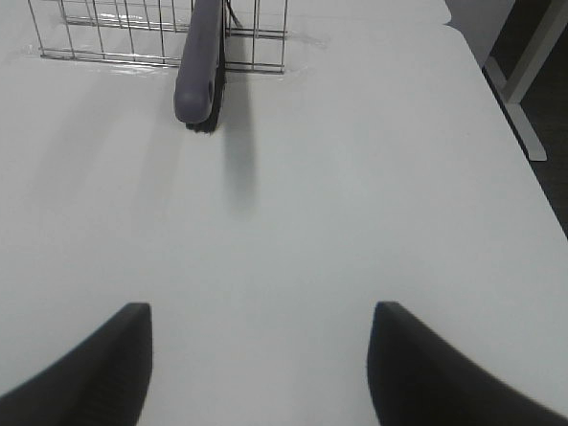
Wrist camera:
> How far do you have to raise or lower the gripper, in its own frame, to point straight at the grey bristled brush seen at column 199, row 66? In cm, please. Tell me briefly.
Jog 5cm up.
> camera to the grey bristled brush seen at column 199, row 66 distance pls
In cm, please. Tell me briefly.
About 38cm from the camera.
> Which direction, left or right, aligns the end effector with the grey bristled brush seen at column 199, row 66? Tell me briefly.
It's left for the grey bristled brush seen at column 199, row 66.
